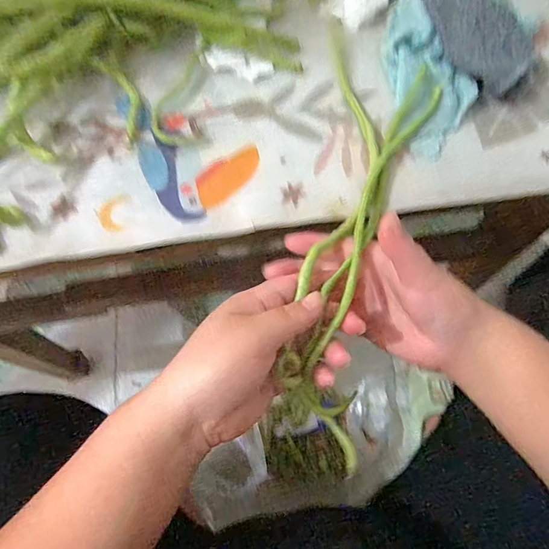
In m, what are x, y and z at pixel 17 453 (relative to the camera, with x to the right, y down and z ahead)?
(-0.239, 0.167, 0.392)

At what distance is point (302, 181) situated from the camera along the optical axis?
1.079ft

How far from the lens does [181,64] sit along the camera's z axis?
0.37m

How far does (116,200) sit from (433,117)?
26.3 cm

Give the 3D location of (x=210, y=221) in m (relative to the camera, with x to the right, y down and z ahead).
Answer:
(-0.048, -0.040, 0.318)

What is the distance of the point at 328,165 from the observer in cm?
33.5

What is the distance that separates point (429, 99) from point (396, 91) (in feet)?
0.09

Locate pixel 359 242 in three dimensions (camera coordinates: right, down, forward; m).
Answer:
(0.058, -0.022, 0.286)

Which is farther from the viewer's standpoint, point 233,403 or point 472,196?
point 472,196

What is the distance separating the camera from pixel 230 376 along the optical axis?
223 mm

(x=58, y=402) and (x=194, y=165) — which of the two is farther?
(x=58, y=402)

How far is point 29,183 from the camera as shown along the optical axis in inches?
13.08

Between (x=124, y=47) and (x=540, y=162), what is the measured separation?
0.36 m

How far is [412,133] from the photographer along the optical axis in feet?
1.11

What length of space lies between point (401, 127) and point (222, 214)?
0.527 ft

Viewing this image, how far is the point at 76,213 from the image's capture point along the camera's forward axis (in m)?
0.33

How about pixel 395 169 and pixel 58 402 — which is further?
pixel 58 402

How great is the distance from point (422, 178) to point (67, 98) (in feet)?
1.02

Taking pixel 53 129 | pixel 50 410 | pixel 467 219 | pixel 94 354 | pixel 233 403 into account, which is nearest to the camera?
pixel 233 403

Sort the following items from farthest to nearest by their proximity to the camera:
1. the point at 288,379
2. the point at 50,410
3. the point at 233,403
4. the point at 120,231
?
the point at 50,410 > the point at 120,231 > the point at 288,379 > the point at 233,403

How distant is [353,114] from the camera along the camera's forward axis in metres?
0.35

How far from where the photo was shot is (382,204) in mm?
314

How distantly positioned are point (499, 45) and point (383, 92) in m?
0.09
